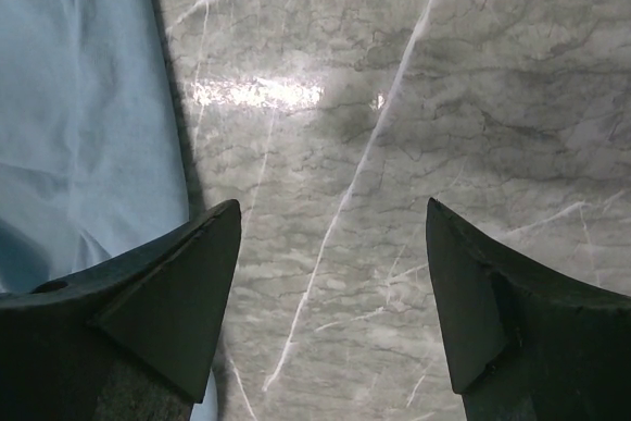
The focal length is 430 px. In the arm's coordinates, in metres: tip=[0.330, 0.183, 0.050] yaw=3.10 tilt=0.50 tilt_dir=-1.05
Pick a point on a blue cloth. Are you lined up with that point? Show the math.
Blue cloth: pixel (88, 184)
Going straight down, the gripper lands at: (358, 164)
Gap right in the picture ≈ -0.148 m
Gap up in the picture ≈ -0.030 m
Picture right, in the arm's axes = (cos(yaw), sin(yaw)) = (cos(3.10), sin(3.10)) = (-0.999, 0.042)
Picture up, in the arm's axes = (-sin(yaw), cos(yaw)) = (-0.042, -0.999)
Move = gap right * picture right + gap up * picture up = -0.148 * (-0.999, 0.042) + (-0.030) * (-0.042, -0.999) = (0.149, 0.024) m
Target = tip + move = (0.330, 0.183) + (0.149, 0.024) = (0.479, 0.207) m
Length of the move = sqrt(0.149^2 + 0.024^2) = 0.151 m
Lined up (within 0.02 m)? 0.151 >= 0.02, so no
